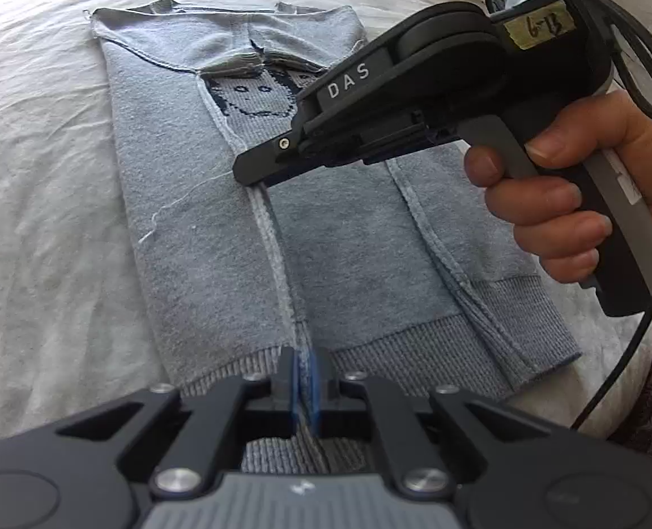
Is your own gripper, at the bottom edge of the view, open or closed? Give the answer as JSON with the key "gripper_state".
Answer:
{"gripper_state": "closed or nearly closed, with the tips close together at the fabric"}
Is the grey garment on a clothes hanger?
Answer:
No, it's laid out flat.
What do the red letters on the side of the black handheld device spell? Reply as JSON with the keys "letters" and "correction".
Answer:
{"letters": "DAS", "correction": "The letters are white, not red."}
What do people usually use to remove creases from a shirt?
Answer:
An iron.
Of the point at 204,246 and the point at 122,53, which is a longer way from the camera?
Answer:
The point at 122,53.
Can you tell how far the point at 341,200 is from the camera?
Answer:
Approximately 11 in.
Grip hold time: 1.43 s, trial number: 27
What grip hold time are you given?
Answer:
1.43 s
Depth ordering question: the sweater at 192,220 in front of the point at 160,371 relative to the camera? Answer yes or no.
Answer:
No.
